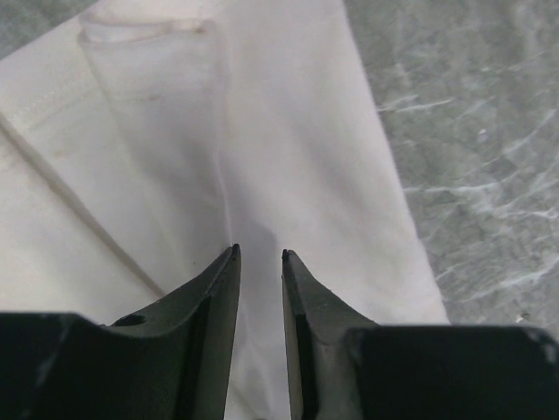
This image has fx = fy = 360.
What's the distance to pixel (x=150, y=220) from the camera position?
a. 0.149 m
b. 0.071 m
c. 0.034 m
=> a
Which one is farther, camera-wise: pixel (x=467, y=116) or pixel (x=526, y=160)?
a. pixel (x=526, y=160)
b. pixel (x=467, y=116)
=> a
Looking at this photo, what's the depth of pixel (x=262, y=328)?
a. 0.115 m
b. 0.192 m
=> b
Looking at this photo, would you say pixel (x=182, y=63) is nearer to the camera than pixel (x=512, y=20)?
a. Yes
b. No
=> a
dist pixel (x=224, y=271) to pixel (x=262, y=328)?
a. 0.182 m
b. 0.090 m
=> b
